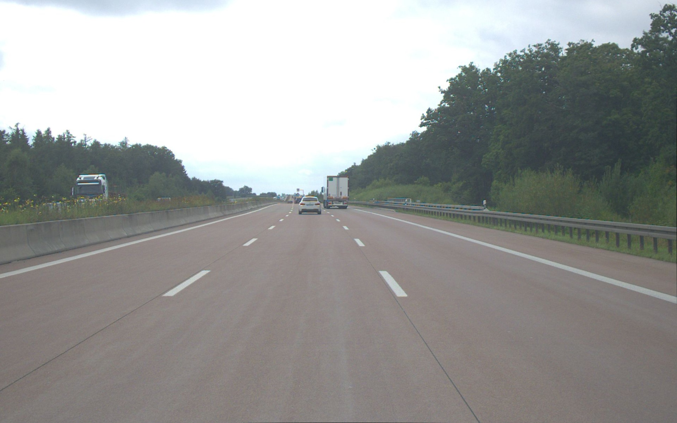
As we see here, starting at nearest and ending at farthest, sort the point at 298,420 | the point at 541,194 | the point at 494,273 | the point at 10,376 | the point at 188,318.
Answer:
the point at 298,420 < the point at 10,376 < the point at 188,318 < the point at 494,273 < the point at 541,194

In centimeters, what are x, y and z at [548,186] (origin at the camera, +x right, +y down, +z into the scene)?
(1130, -109, 6441)

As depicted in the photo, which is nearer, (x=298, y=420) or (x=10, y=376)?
(x=298, y=420)

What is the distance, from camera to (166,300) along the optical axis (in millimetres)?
17060

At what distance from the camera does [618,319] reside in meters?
15.0

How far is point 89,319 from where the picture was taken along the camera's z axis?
48.0ft

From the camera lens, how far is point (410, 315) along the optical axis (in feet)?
50.1

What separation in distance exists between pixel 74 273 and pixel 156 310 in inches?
297

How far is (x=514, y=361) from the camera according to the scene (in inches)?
439

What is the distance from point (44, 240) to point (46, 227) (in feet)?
1.16

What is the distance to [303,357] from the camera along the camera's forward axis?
1131cm

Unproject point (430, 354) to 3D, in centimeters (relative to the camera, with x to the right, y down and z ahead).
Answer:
(90, 140, 1150)

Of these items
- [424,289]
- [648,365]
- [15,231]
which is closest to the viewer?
[648,365]

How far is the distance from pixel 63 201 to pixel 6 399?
2791 centimetres

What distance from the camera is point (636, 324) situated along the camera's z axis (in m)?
14.3

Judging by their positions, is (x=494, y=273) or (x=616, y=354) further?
(x=494, y=273)

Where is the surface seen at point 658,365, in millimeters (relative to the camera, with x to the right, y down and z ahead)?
(2918, 1425, 10960)

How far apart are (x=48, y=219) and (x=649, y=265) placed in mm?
14799

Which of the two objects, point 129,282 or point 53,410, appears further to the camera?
point 129,282

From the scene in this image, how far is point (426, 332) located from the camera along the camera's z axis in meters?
13.4

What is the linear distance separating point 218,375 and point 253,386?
1.93ft

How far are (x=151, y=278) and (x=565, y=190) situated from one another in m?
44.9

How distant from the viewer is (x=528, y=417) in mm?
8302
